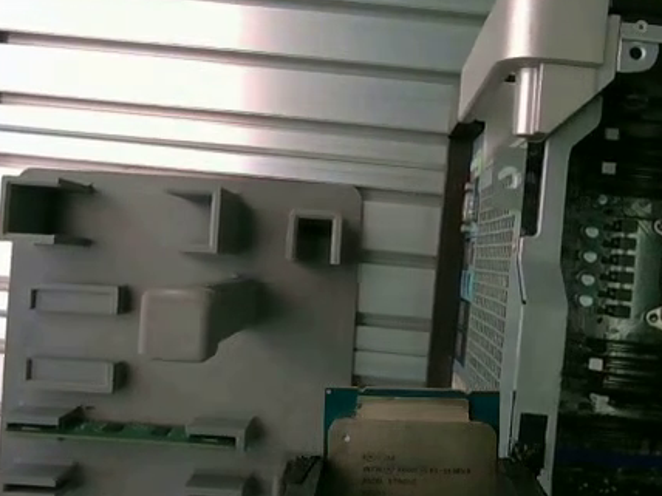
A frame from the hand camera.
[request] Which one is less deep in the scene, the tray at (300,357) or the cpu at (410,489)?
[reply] The cpu.
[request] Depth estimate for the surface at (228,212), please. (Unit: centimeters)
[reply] 36.5cm.
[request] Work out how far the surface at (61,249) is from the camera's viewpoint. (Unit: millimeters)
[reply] 396mm.
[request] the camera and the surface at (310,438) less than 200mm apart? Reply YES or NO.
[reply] NO.
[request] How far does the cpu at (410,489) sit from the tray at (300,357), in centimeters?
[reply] 23.7cm.
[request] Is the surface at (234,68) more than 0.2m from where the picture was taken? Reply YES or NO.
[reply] YES.
